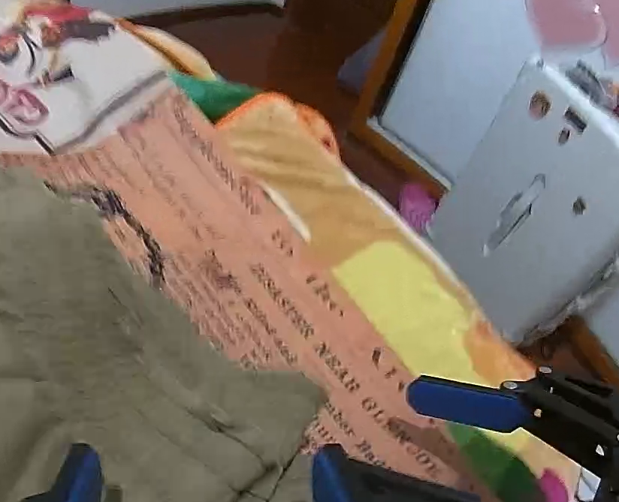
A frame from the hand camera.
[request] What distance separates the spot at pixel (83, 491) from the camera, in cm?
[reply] 8.3
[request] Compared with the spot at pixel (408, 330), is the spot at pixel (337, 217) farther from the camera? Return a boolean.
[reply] true
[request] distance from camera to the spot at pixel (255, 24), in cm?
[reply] 208.1
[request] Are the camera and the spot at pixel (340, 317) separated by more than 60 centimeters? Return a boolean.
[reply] false
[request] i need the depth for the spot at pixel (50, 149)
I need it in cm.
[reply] 34.7
